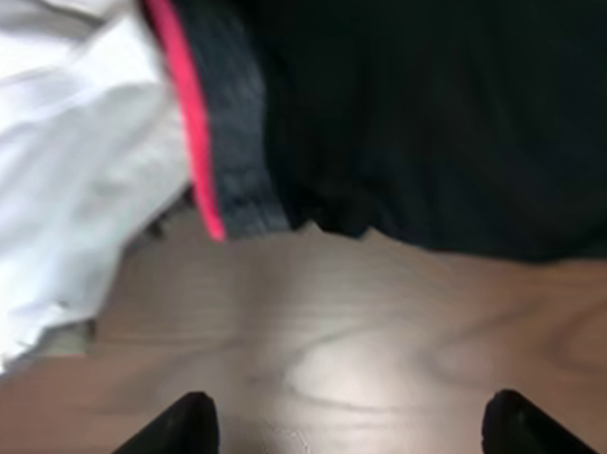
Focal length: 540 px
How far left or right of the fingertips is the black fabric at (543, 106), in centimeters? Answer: 12.9cm right
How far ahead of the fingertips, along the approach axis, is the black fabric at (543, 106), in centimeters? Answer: roughly 28.8cm
